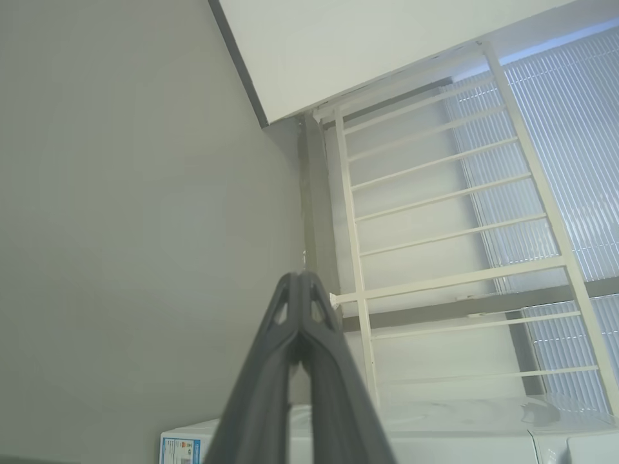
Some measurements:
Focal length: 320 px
Estimate the camera's range to the white metal rail located at <449, 212>.
=> Approx. 1.169 meters
Let me know the depth of the spot at <462, 432>.
=> Approx. 0.431 meters
Which is closest to the camera between the spot at <112, 161> and the spot at <371, 265>?
=> The spot at <112, 161>
Give the depth of the spot at <196, 325> relative to the camera.
=> Approx. 0.782 meters
What is the true 3D distance from the white metal rail located at <449, 212> to the spot at <71, 305>?
=> Approx. 1.142 meters
What is the distance between the camera and the spot at <237, 314>?
=> Approx. 0.914 meters
Which is nearest the camera out of the spot at <71, 305> and the spot at <499, 127>?
=> The spot at <71, 305>
